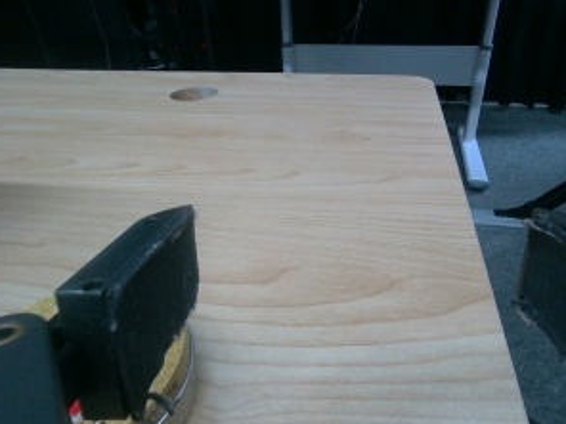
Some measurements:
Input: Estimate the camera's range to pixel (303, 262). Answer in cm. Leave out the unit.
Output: 20.2
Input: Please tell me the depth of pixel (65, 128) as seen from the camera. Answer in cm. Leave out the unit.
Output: 37.3
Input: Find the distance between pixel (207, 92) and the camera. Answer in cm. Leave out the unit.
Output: 44.3
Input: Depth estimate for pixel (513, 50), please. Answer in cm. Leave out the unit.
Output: 166.2
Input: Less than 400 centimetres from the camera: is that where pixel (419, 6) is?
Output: Yes
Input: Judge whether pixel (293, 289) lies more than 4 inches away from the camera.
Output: Yes
